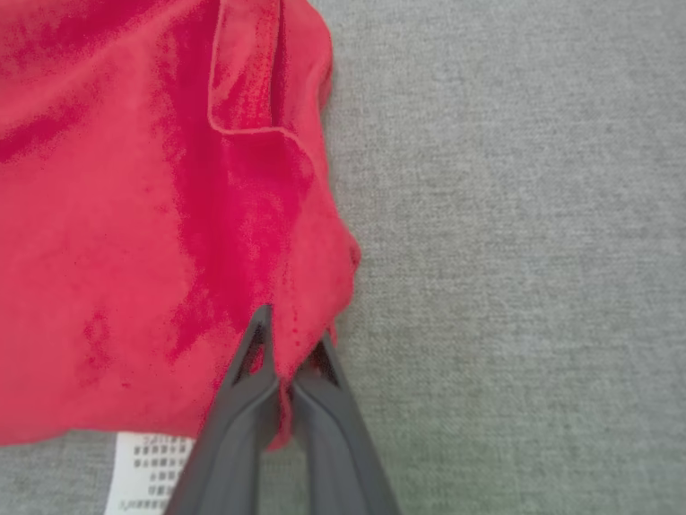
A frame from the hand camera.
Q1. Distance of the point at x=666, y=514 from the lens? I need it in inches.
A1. About 3.4 inches

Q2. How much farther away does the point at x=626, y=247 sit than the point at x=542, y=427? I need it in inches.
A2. About 0.8 inches

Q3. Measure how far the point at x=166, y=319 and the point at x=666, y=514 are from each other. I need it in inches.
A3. About 4.5 inches

